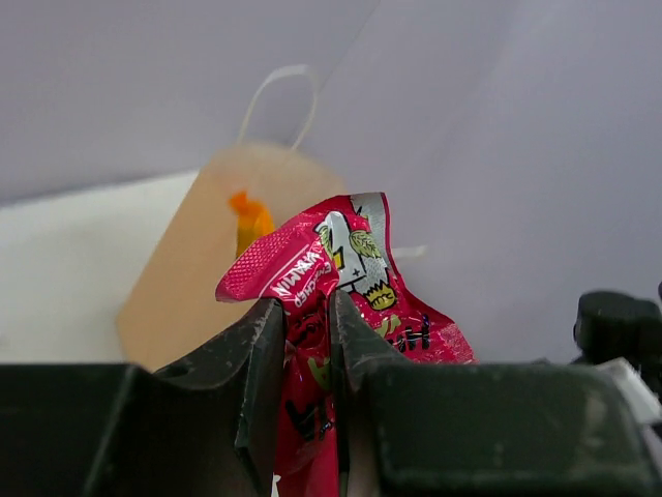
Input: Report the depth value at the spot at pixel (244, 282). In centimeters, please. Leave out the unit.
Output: 14.2
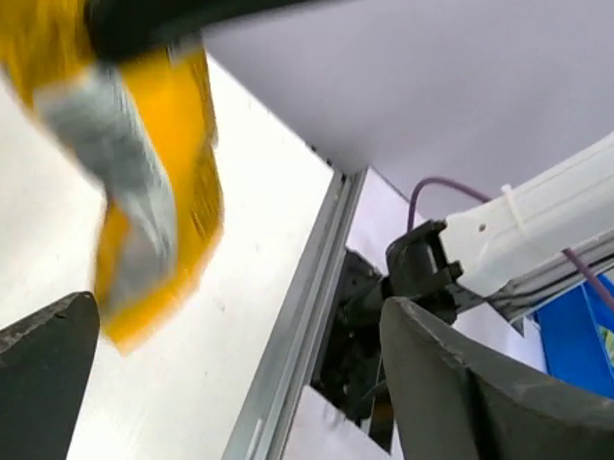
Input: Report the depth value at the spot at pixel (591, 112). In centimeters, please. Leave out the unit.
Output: 69.2
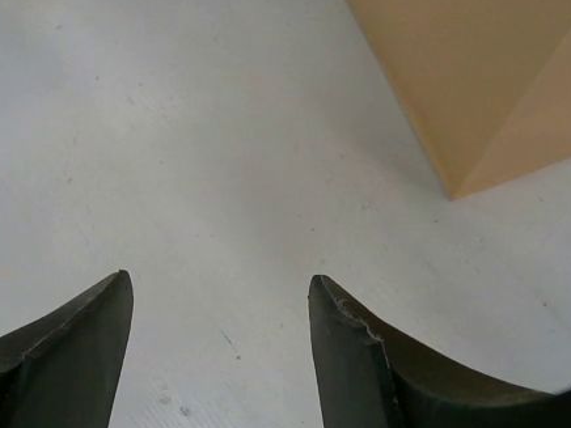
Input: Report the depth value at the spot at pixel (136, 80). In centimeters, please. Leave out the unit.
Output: 40.2
